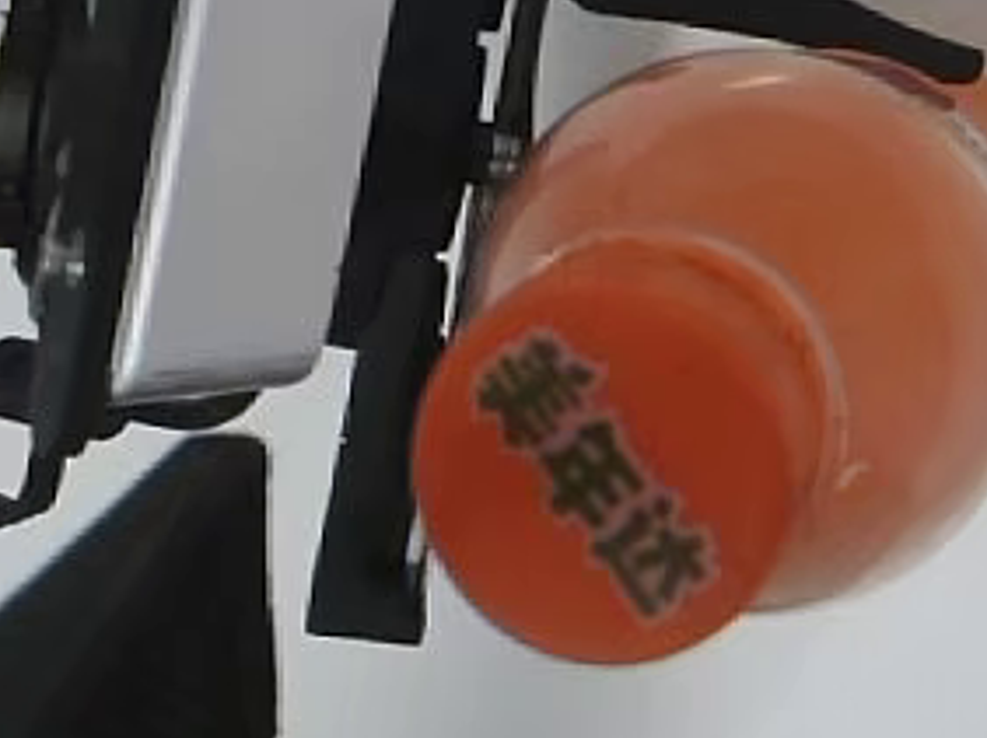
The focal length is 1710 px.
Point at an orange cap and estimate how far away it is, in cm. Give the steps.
Pixel: (621, 421)
Edge pixels: (449, 569), (810, 329)
Apparent span = sqrt((810 - 449)**2 + (569 - 329)**2) = 433 px
Physical span ~ 3.3 cm
Depth = focal length * physical span / apparent span = 1710 * 3.3 / 433 = 13.0 cm
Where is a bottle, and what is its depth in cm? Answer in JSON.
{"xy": [729, 386], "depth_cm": 12.3}
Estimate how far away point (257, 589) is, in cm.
11.6
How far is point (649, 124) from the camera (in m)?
0.166
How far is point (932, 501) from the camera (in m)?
0.157
